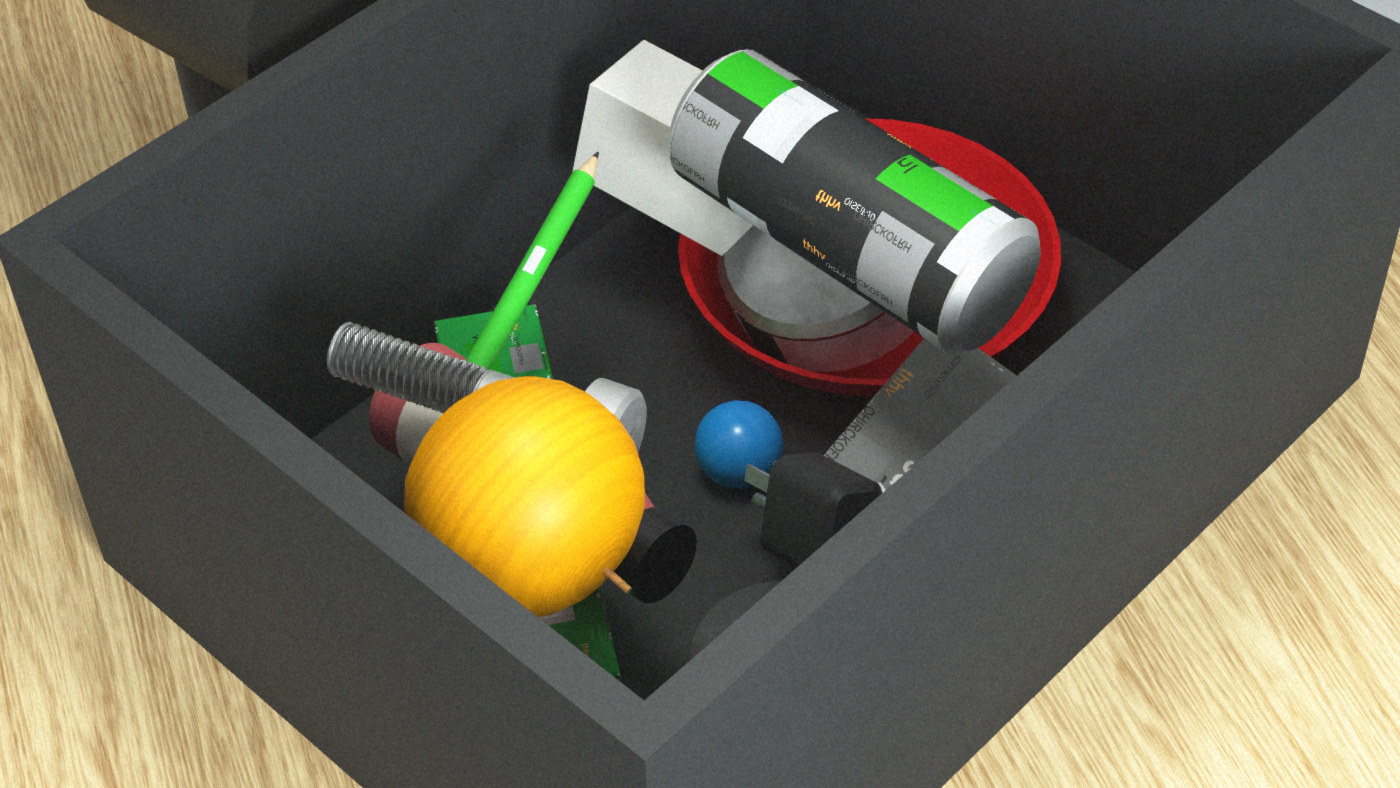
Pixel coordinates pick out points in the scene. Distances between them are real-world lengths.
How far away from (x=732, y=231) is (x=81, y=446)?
0.255 metres

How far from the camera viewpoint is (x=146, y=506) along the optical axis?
82.0 centimetres

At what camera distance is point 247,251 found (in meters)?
0.848

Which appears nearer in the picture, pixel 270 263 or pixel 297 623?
pixel 297 623

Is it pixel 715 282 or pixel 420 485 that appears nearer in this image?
pixel 420 485

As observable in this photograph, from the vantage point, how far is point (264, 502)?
2.393ft

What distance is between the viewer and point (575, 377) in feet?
3.123

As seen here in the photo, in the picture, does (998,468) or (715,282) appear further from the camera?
(715,282)

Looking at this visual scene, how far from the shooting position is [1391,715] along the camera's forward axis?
83.6 centimetres

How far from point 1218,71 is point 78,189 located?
1.372 feet

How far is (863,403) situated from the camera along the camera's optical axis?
0.938 m

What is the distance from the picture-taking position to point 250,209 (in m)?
0.837

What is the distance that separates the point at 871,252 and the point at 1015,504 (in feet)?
0.359

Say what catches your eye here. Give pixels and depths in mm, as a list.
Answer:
- charger [807, 503]: 827 mm
- pen [533, 265]: 839 mm

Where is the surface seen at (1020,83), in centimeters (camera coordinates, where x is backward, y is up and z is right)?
(-96.9, 12.8, 13.2)

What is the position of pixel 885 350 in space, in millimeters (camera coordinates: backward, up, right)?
(-919, 17, 72)

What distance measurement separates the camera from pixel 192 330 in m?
0.847

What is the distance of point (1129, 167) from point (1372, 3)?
61.02 inches
